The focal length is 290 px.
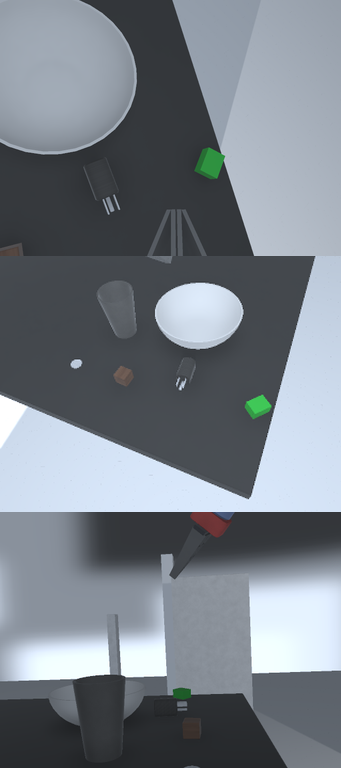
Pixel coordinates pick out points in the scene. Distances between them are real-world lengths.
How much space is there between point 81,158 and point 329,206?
132.0cm

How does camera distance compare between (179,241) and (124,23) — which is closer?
(179,241)

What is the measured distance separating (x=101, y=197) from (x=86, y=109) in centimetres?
11.1

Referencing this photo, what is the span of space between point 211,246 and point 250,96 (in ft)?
3.32

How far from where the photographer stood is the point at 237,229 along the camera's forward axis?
406 millimetres

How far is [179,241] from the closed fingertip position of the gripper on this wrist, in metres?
0.02

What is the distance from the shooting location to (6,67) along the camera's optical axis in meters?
0.34

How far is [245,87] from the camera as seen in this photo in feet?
4.29

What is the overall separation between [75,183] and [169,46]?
23.0cm

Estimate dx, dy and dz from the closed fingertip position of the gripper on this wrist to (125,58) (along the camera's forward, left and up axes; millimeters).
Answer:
(239, 56, 119)

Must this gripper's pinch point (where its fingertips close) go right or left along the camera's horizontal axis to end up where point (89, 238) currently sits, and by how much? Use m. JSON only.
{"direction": "left", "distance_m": 0.097}

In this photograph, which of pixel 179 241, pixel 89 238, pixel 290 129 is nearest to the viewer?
pixel 179 241

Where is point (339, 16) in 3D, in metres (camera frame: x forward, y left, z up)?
(1.611, -0.929, 0.612)

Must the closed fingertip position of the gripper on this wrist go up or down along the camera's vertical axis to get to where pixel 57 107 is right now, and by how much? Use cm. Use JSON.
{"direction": "up", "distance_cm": 6.0}

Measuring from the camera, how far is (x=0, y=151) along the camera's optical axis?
0.33 metres

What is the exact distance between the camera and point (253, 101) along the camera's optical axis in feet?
4.29

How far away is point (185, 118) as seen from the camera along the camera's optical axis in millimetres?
414

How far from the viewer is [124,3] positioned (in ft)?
1.37

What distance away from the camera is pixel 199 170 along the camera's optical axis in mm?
388

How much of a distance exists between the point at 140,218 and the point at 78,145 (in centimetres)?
12.3

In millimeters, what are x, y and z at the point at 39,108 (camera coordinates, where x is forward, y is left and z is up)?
(349, 156, 23)

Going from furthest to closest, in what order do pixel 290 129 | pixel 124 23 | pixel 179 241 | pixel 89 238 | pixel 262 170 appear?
pixel 290 129 → pixel 262 170 → pixel 124 23 → pixel 89 238 → pixel 179 241

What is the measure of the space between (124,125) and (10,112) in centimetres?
13.1

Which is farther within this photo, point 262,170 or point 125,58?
point 262,170

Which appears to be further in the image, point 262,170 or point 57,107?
point 262,170

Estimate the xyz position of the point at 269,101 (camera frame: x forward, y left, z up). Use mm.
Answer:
(1338, -450, 122)

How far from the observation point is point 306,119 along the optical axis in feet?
4.55
